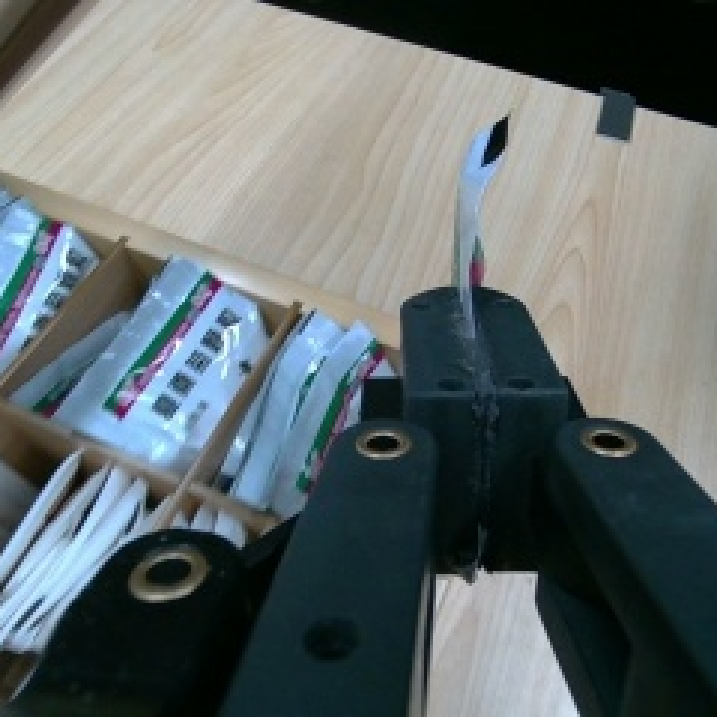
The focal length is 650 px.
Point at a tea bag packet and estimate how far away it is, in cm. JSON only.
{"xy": [150, 395], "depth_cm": 20.4}
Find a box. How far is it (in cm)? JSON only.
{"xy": [28, 440], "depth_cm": 21.1}
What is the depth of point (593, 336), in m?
0.320
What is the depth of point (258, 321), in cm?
22.7
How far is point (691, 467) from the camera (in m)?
0.286
